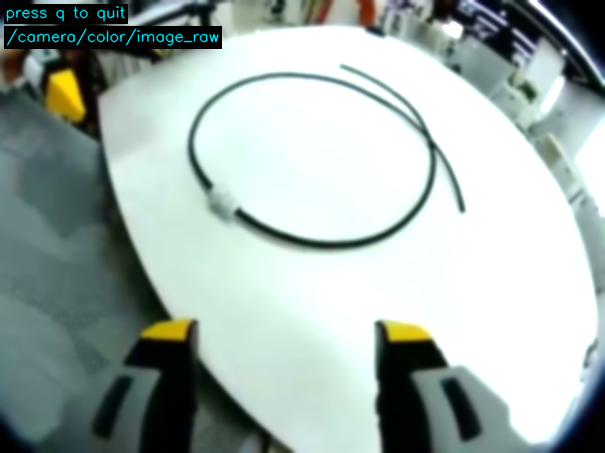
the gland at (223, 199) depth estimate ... 187mm.
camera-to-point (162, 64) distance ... 349mm.
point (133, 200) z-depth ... 190mm.
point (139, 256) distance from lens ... 166mm.
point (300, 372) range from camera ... 145mm.
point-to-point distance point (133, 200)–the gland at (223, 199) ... 112mm.
